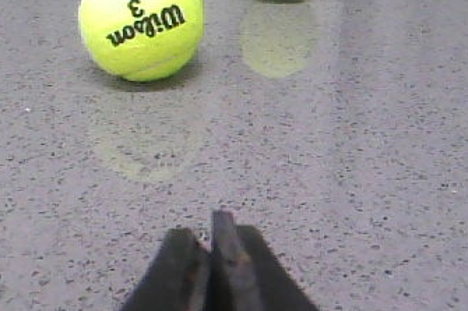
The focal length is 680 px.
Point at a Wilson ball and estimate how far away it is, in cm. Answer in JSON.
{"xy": [139, 17], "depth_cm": 35.7}
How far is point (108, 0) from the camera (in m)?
0.361
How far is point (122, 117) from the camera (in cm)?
35.2
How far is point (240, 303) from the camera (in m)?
0.088
